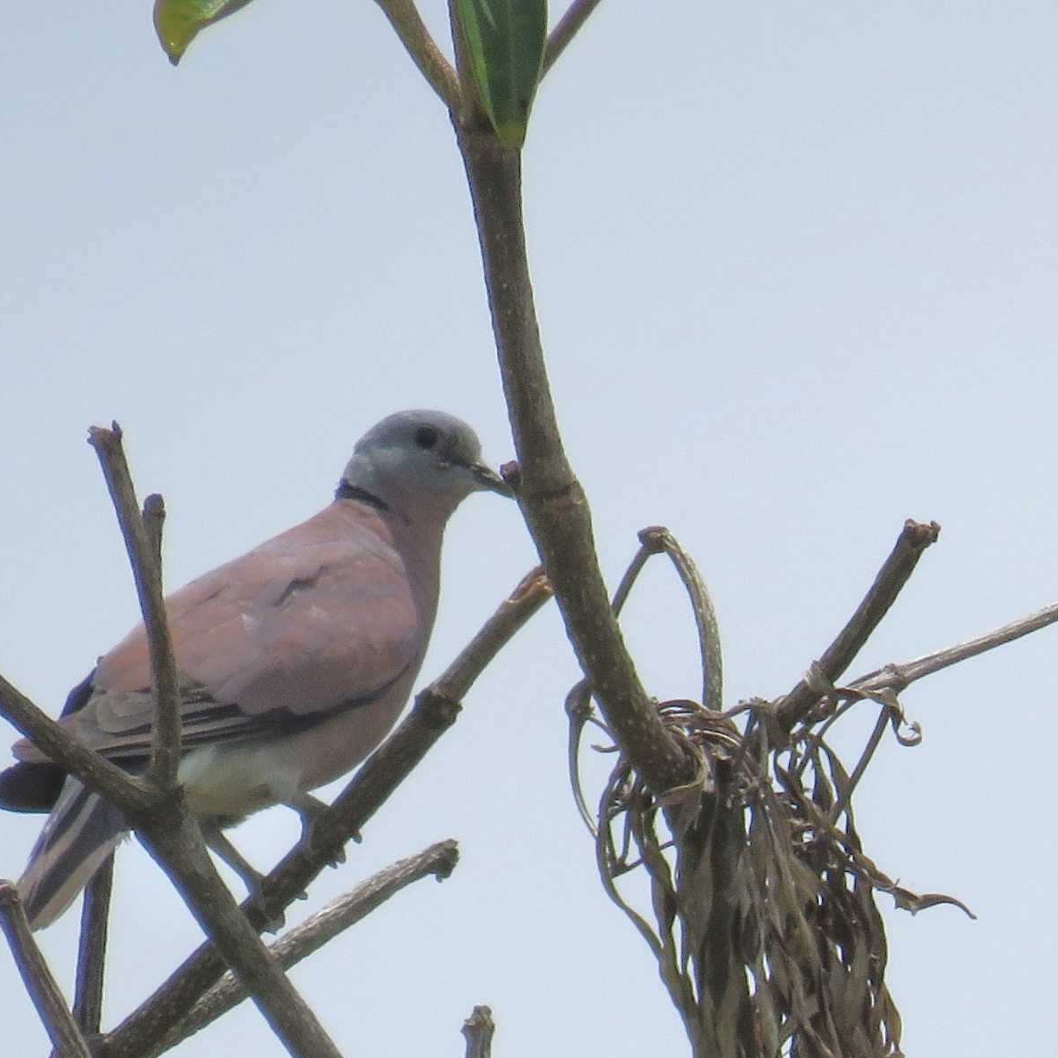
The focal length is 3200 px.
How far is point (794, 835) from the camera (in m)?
0.56
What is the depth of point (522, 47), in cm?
50.1
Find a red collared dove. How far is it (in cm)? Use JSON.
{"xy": [268, 661], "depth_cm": 95.0}
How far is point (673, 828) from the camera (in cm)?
55.2
